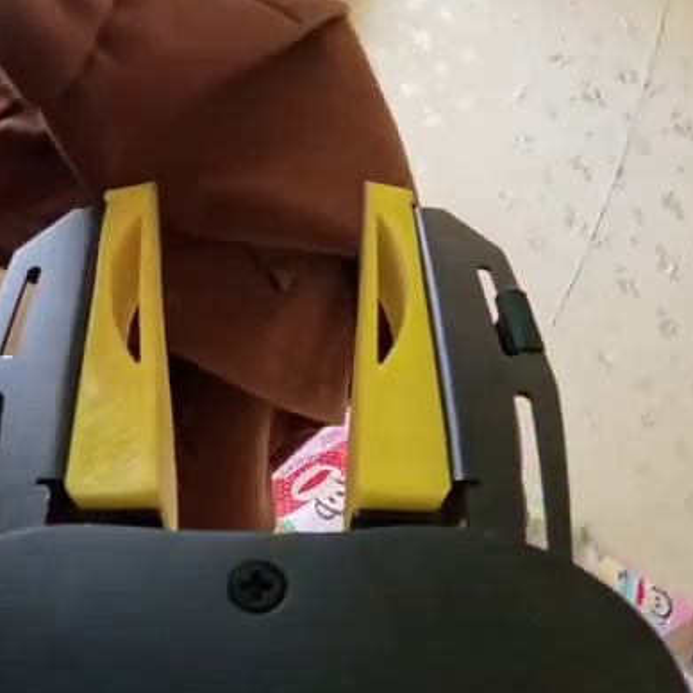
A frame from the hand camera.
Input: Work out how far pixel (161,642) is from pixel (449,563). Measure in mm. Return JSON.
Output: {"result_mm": 32}
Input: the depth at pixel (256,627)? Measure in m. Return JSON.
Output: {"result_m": 0.050}
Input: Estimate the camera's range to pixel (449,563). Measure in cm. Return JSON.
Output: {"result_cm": 5.7}
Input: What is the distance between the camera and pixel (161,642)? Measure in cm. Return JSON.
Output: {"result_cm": 4.8}
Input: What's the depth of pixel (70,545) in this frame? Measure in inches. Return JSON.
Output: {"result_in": 2.0}
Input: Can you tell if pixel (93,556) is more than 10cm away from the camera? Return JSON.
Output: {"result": false}
